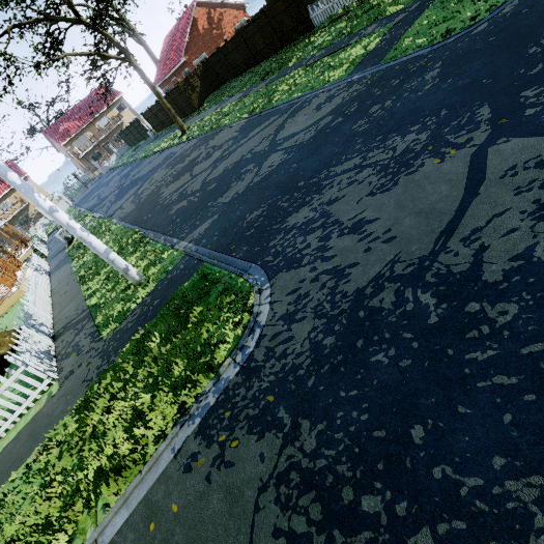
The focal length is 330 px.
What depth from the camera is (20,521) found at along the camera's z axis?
476 cm

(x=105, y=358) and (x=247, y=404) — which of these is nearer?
(x=247, y=404)

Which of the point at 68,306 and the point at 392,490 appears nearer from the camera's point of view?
the point at 392,490

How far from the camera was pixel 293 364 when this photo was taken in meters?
3.89

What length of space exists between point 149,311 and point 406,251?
536cm

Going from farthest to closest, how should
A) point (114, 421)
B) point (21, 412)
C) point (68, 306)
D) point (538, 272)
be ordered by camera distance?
1. point (68, 306)
2. point (21, 412)
3. point (114, 421)
4. point (538, 272)

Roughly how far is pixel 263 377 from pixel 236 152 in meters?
9.46

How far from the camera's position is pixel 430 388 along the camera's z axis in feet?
9.36

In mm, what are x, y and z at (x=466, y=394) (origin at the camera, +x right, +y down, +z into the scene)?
(1532, 955, 2667)

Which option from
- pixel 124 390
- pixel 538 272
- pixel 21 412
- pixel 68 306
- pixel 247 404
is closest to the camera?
pixel 538 272

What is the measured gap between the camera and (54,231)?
106 ft

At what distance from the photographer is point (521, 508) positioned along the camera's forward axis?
211cm

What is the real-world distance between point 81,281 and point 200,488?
424 inches

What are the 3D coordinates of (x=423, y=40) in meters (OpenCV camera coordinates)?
(3.74, -5.73, 7.99)

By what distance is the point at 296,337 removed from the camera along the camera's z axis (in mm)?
4132

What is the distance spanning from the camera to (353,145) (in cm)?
662

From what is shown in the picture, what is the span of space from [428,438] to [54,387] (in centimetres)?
773

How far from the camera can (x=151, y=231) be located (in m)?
11.5

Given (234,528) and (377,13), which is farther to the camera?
(377,13)

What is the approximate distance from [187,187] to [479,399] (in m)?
11.9

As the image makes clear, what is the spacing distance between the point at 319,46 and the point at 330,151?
10770mm

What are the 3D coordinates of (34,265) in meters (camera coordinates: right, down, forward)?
(-11.65, -0.34, 16.19)

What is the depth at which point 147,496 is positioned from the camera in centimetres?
391
